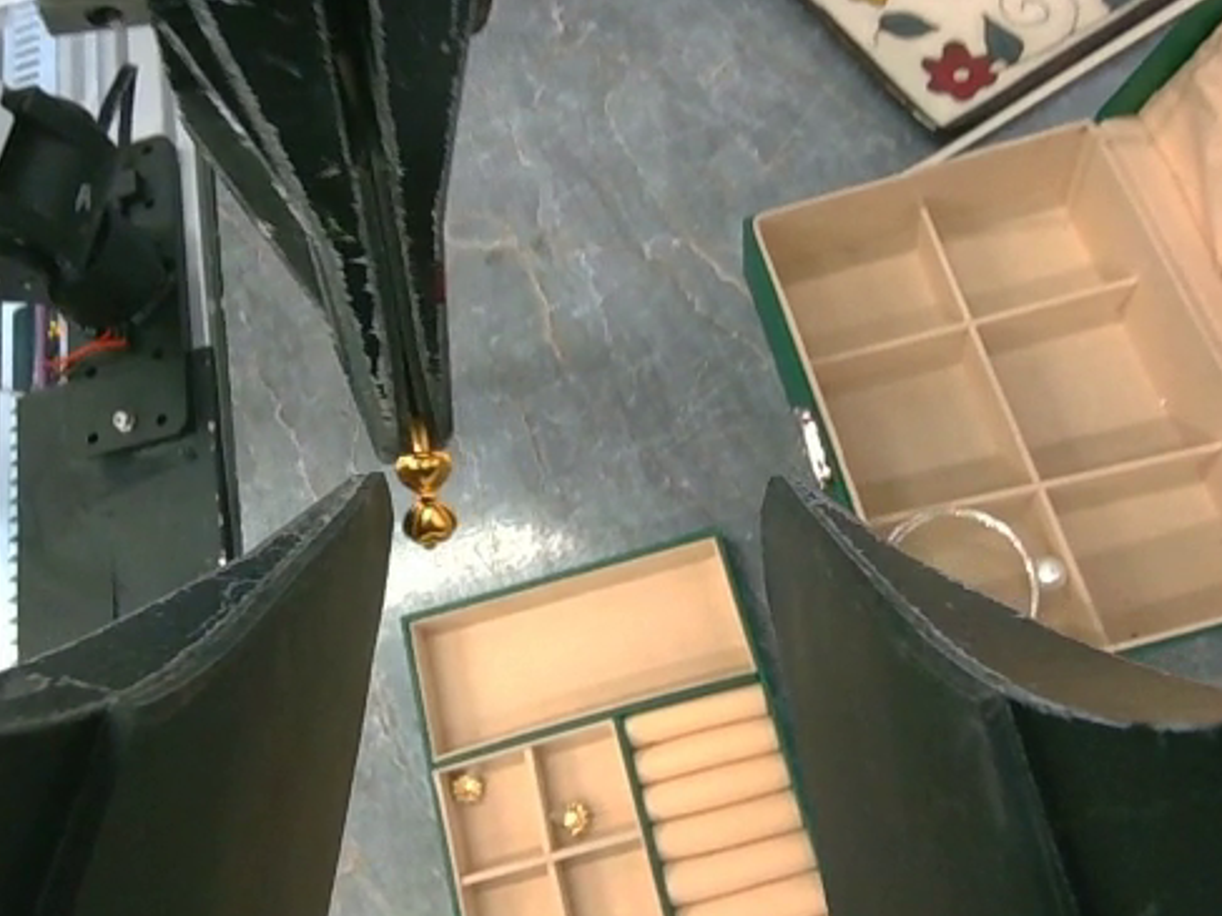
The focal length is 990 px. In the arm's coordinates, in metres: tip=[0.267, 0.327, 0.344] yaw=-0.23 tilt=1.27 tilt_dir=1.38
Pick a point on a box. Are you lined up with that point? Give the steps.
Box: at (618, 799)
Going straight down, the gripper lands at: (672, 687)
Offset right in the picture ≈ -0.025 m
Offset up in the picture ≈ -0.047 m
Picture right, in the arm's axes = (cos(yaw), sin(yaw)) = (cos(-0.23), sin(-0.23)) = (0.974, -0.228)
Picture up, in the arm's axes = (-sin(yaw), cos(yaw)) = (0.228, 0.974)
Move = offset right * picture right + offset up * picture up = -0.025 * (0.974, -0.228) + (-0.047) * (0.228, 0.974) = (-0.035, -0.040) m
Target = tip + move = (0.267, 0.327) + (-0.035, -0.040) = (0.232, 0.287) m
Length of the move = sqrt((-0.035)^2 + (-0.040)^2) = 0.053 m
Lined up (within 0.02 m)? 0.053 >= 0.02, so no
